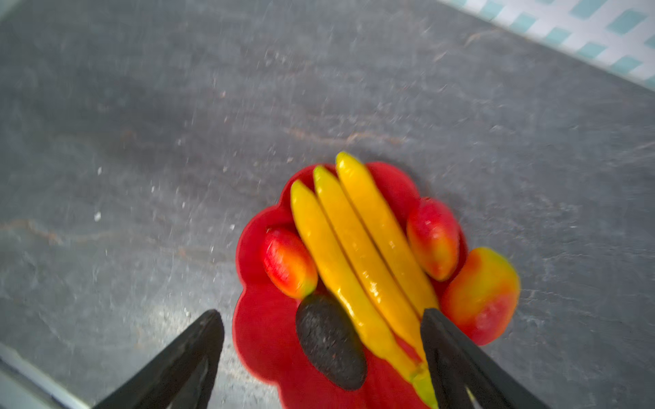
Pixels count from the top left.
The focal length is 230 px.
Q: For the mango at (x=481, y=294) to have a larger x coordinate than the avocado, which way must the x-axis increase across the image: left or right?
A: right
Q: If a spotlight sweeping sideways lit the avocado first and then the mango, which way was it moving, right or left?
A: right
